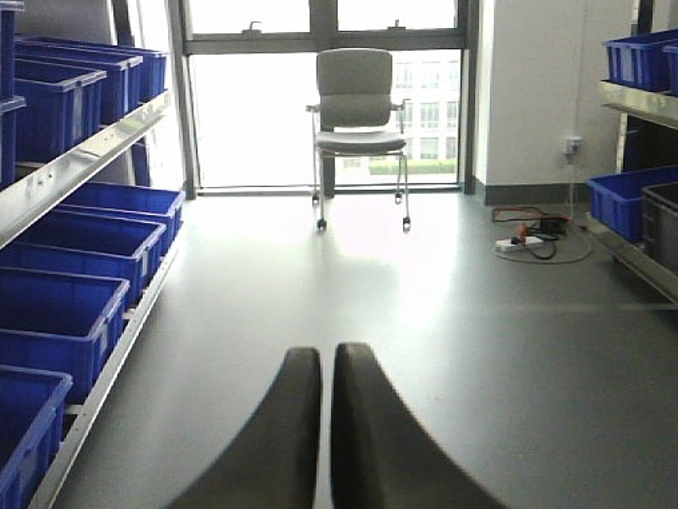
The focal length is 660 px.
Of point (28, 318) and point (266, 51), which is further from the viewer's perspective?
point (266, 51)

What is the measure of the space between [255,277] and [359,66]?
1396 millimetres

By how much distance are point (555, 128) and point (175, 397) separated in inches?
98.72

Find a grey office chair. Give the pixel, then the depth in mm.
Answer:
[358, 120], 3541 mm

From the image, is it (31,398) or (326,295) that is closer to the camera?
(31,398)

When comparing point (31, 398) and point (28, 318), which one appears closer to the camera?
point (31, 398)

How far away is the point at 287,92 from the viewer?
12.484 ft

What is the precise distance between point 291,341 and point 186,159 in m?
1.97

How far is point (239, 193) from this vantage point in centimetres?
398.2

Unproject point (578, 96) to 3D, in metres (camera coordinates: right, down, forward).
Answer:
(1.246, -0.821, 3.436)

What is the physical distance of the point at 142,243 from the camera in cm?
205.1

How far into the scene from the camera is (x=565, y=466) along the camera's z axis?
5.169 ft

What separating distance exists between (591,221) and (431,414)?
131.4 centimetres

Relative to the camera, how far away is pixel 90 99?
152.2 cm

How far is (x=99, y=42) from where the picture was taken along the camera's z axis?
2.49 meters

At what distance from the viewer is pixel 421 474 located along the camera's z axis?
7.7 cm

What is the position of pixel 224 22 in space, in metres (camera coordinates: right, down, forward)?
(-0.642, -1.313, 3.683)

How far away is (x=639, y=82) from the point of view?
87.83 inches
